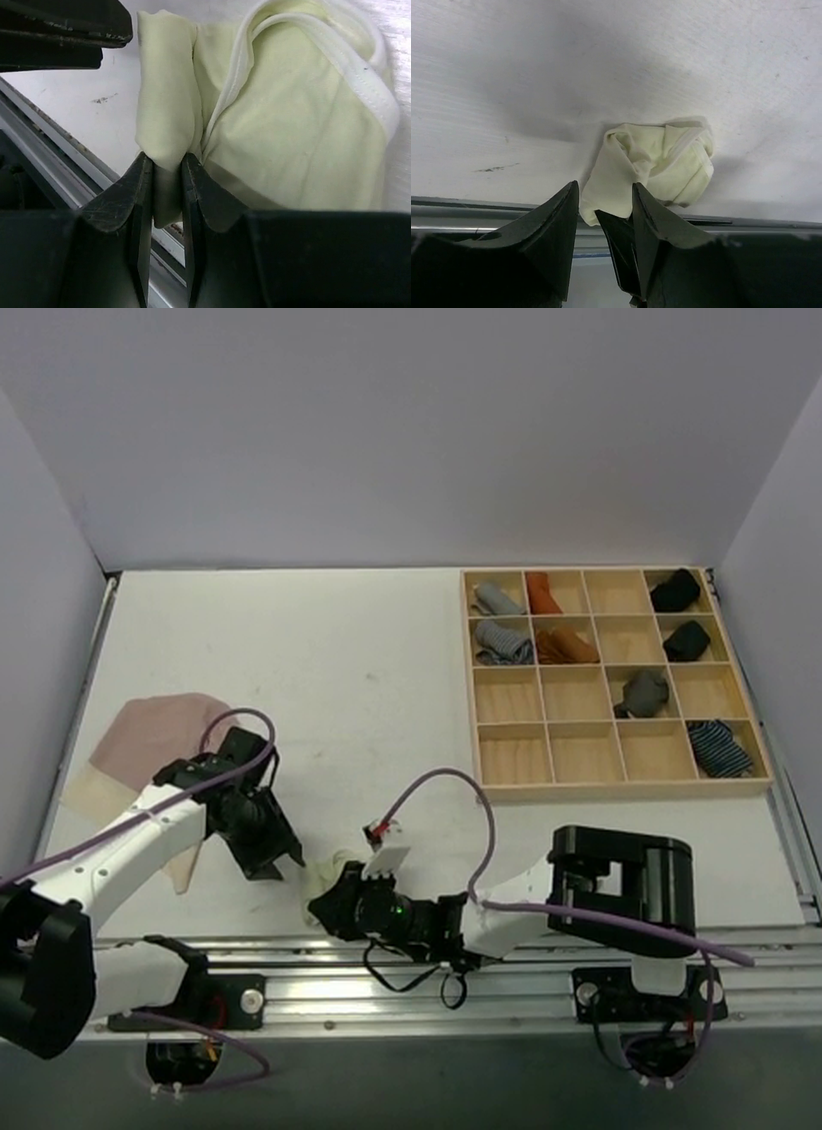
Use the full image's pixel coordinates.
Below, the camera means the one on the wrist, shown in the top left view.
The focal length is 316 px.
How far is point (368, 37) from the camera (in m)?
0.108
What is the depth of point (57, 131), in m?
0.261
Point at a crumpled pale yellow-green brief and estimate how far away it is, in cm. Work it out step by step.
Location: (299, 131)
Edges: (136, 115), (393, 95)
Size in the image = √((393 - 136)² + (115 - 95)²) = 258 px
Actual size ≈ 9.5 cm
Distance from the camera = focal length × actual size / size in the image = 316 × 9.5 / 258 = 11.6 cm
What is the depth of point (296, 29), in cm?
12.4
